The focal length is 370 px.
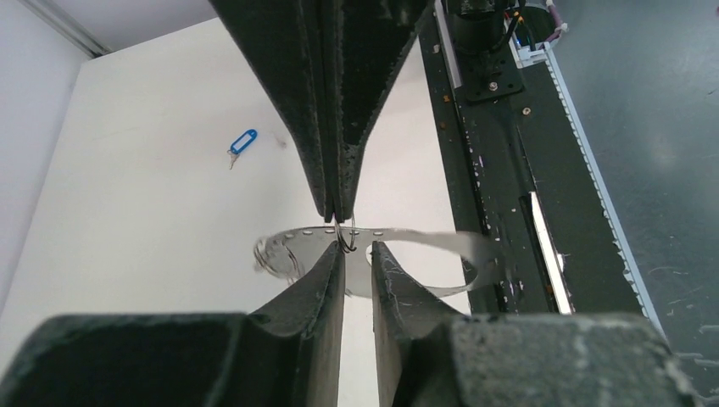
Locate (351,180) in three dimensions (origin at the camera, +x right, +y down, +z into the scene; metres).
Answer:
(-0.003, -0.007, 0.103)

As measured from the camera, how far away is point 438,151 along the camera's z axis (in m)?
0.468

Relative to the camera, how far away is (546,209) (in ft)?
1.301

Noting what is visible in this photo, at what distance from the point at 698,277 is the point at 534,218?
0.486 ft

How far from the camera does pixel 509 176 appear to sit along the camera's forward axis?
424 mm

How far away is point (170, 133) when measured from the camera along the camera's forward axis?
61.8 cm

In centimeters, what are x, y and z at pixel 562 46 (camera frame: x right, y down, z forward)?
(26.2, -20.7, 47.1)

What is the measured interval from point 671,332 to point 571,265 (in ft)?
0.312

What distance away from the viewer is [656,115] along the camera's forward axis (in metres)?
0.403

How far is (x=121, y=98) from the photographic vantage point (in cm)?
69.3

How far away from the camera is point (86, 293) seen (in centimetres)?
53.5

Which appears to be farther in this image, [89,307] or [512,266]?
[89,307]

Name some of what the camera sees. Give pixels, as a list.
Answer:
- keyring (245,141)

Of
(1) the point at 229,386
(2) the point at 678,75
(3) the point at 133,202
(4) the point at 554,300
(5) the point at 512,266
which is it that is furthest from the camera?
(3) the point at 133,202

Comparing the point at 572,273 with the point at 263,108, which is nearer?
the point at 572,273

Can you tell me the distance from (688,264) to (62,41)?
1.094 m

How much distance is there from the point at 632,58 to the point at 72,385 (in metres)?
0.573

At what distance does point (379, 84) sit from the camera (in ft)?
0.243
